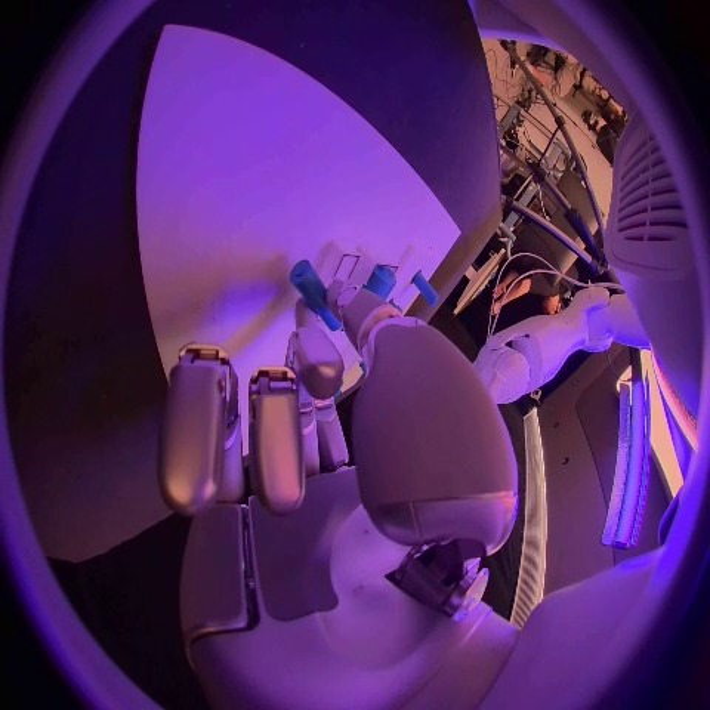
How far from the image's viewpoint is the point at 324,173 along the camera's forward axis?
0.090 m

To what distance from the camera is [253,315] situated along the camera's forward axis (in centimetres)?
12.5

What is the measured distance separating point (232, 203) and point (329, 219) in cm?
6.0

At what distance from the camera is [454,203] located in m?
0.203

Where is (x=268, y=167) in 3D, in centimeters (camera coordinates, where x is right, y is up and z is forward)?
(-3.6, 6.7, 7.0)

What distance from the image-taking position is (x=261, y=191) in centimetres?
7.5

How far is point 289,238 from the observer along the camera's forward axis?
10.4 centimetres

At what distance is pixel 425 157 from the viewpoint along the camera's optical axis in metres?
0.122

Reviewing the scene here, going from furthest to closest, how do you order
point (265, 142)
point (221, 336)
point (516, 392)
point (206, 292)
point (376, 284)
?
point (516, 392) > point (376, 284) > point (221, 336) > point (206, 292) > point (265, 142)

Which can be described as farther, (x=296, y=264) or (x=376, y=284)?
(x=376, y=284)

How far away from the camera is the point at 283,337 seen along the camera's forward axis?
16.5 cm

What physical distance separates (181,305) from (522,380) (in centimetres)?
46.2

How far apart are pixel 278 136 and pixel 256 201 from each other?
26 millimetres

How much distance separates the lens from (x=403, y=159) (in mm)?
112

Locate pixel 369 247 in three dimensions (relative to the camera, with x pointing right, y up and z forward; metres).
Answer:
(0.017, 0.071, 0.158)

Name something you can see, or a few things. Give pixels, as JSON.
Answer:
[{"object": "peg", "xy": [312, 293]}]

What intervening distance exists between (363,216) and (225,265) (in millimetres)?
95

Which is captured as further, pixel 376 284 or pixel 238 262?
pixel 376 284
